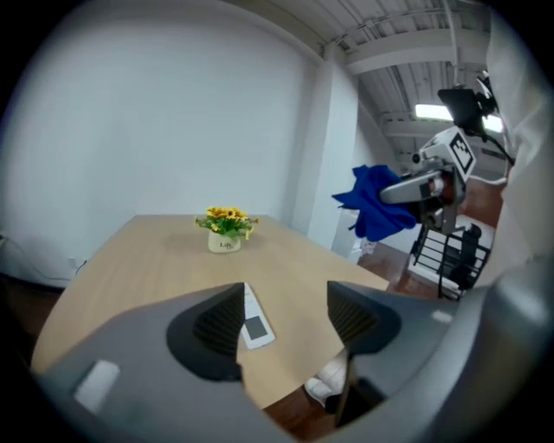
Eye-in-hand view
Give a pixel on the white remote control, and its distance along the optical axis in millimetres. (254,322), 212 millimetres
Find any cloth. Give the pixel, then the depth in millimetres. (374,202), 141 millimetres
distance camera the point at (307,104)
Roughly is fine. 1007 millimetres.
If I'm looking through this camera, how far away is the point at (261,280)? Roughly is fine. 351 millimetres.
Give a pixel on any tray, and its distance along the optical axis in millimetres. No tray in this image.
